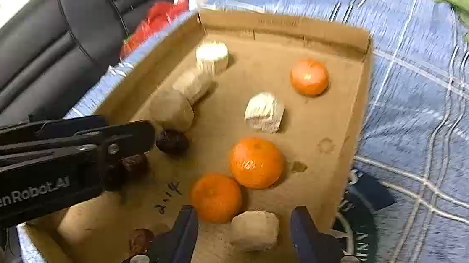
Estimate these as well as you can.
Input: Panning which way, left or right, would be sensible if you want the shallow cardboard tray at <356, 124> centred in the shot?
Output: right
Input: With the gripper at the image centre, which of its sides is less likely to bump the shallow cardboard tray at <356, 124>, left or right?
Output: left
